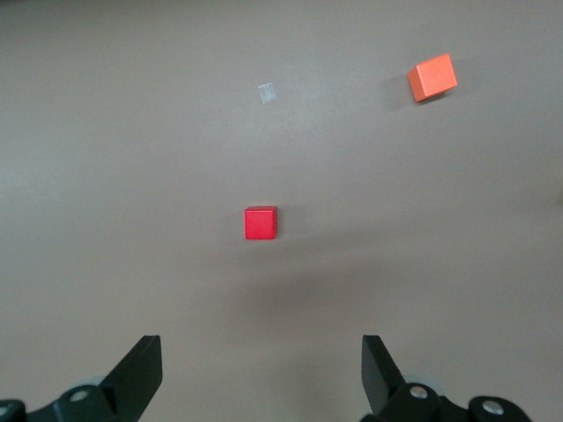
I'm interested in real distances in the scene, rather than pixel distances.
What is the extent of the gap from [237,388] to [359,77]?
60.3 cm

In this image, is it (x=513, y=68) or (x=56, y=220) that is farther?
(x=56, y=220)

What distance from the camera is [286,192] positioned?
0.589m

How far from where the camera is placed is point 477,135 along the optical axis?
1.819 ft

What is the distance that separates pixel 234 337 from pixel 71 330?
1.052 ft

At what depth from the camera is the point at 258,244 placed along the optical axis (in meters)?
0.606

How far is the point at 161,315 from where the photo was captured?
25.12 inches

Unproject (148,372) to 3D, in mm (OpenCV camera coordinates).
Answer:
(-55, 63, 136)

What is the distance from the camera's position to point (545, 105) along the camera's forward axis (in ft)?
1.773

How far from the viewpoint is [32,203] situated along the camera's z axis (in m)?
0.625

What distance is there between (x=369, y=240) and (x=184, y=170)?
34.5cm

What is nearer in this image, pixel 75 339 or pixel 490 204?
pixel 490 204

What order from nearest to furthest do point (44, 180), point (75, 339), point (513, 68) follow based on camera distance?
point (513, 68) → point (44, 180) → point (75, 339)

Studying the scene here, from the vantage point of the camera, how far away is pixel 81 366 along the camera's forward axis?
66.6cm

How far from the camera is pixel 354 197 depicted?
583mm

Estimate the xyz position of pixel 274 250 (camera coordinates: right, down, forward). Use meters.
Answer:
(-0.017, 0.062, 0.606)

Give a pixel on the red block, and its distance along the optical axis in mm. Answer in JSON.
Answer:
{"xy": [259, 222], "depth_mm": 545}

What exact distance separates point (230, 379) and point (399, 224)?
429mm
